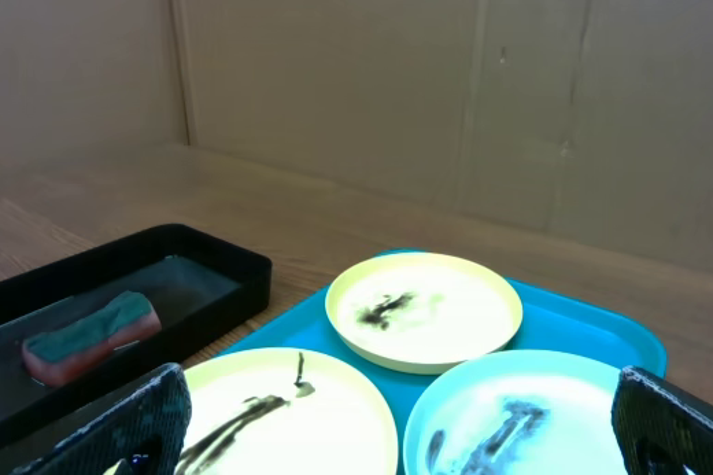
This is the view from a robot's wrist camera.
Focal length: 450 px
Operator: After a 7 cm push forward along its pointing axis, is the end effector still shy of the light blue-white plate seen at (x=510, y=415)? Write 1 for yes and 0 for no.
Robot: 1
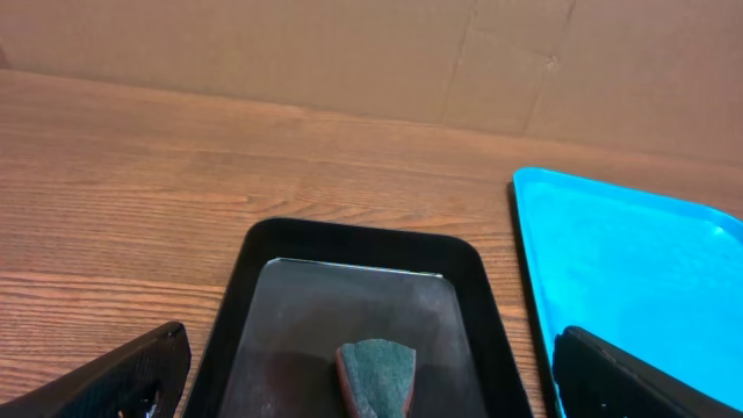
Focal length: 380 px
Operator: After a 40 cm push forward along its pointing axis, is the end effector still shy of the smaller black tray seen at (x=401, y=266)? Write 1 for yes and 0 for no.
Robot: 0
